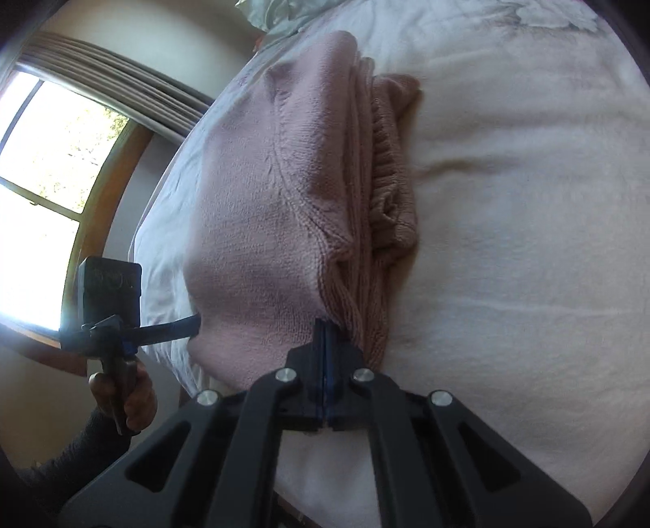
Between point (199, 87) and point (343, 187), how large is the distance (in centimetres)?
166.5

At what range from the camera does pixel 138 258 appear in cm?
48.1

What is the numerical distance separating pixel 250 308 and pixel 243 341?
0.87 inches

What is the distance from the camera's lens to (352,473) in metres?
0.10

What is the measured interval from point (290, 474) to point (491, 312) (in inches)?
6.52

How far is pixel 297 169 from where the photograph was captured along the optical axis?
0.371 ft

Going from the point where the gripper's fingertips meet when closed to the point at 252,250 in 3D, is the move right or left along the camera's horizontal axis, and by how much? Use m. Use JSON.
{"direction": "left", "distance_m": 0.040}

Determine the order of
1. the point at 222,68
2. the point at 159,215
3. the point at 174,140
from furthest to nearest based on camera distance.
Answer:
1. the point at 222,68
2. the point at 174,140
3. the point at 159,215

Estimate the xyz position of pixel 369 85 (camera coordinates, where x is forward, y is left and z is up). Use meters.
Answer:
(0.130, -0.028, 0.118)

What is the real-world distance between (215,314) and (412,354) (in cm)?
12.7

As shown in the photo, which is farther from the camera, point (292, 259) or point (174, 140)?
point (174, 140)

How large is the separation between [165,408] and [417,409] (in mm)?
1625

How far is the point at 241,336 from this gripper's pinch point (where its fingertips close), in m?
0.05

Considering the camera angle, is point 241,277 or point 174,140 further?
point 174,140

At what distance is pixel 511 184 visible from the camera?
0.10 m

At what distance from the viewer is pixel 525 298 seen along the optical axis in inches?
3.19

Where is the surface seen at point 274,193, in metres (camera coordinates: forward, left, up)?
(0.122, 0.026, 0.037)

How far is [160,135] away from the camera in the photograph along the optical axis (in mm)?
1030

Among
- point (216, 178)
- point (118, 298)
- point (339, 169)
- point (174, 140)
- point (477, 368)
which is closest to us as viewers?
point (477, 368)

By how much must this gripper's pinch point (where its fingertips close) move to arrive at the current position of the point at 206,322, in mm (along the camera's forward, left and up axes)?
(37, 90, -6)

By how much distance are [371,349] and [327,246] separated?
5.5 centimetres

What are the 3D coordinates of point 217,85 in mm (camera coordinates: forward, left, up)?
(1205, 717, 1194)

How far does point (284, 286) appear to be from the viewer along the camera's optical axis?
114mm

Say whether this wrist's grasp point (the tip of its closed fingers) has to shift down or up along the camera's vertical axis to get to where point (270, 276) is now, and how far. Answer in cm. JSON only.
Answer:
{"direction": "up", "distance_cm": 3.1}

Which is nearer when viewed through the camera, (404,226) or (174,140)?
(404,226)

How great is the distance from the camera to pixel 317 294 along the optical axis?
0.10 meters

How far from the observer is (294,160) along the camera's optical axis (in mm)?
115
